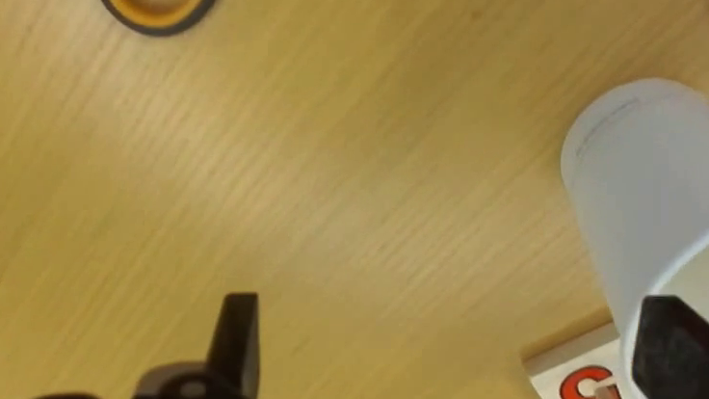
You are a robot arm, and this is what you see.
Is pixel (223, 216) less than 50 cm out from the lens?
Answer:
Yep.
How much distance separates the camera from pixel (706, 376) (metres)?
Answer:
About 0.134 m.
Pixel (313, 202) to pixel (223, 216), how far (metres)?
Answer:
About 0.039 m.
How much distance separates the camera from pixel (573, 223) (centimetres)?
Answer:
About 30.8 cm.
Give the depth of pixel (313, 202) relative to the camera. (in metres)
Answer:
About 0.296 m.
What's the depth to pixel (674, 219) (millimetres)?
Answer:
About 195 mm.
